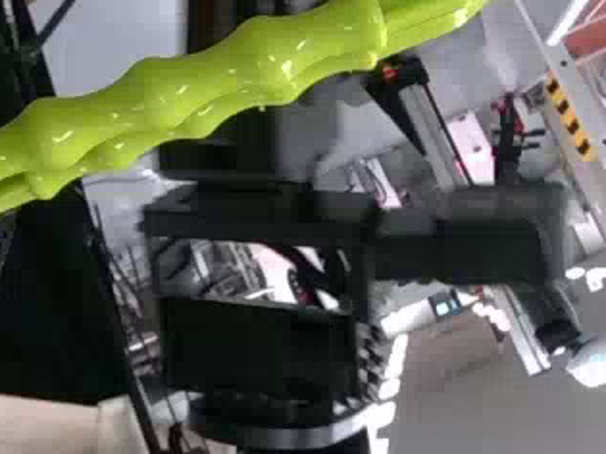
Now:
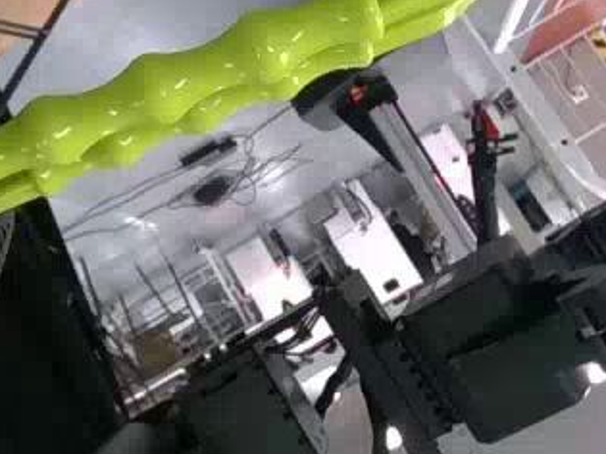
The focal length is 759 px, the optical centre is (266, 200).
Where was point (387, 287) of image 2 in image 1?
hidden
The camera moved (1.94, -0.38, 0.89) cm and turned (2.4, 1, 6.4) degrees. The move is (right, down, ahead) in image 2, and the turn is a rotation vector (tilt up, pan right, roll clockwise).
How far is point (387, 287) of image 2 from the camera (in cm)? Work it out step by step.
Match in image 1: hidden, so can't triangulate
Estimated depth ≈ 636.0 cm
